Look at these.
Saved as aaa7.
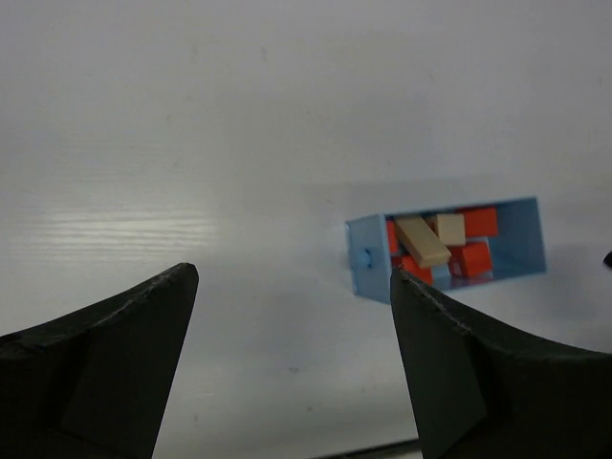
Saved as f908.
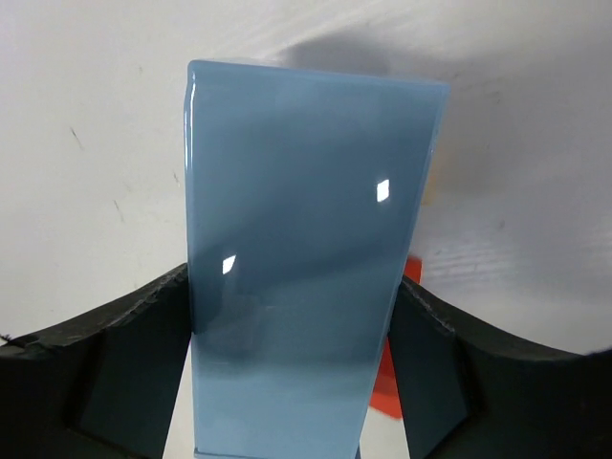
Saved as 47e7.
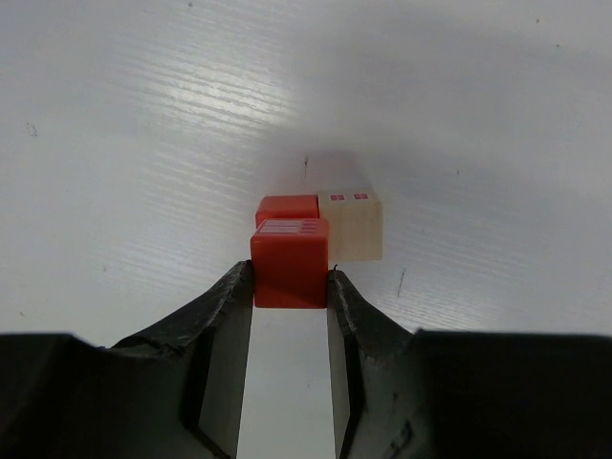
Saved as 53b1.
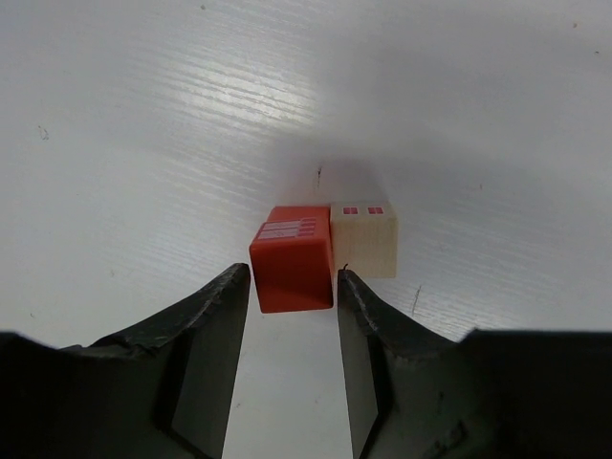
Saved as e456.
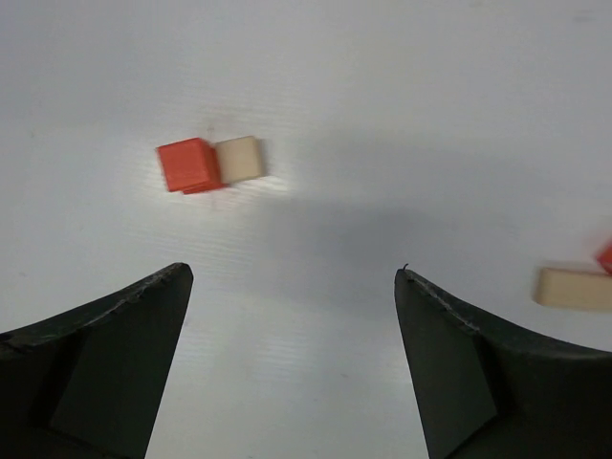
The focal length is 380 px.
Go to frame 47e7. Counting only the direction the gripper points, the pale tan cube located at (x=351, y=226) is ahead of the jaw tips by 3 cm.
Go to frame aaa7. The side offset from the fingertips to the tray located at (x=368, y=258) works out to 6 cm to the right.
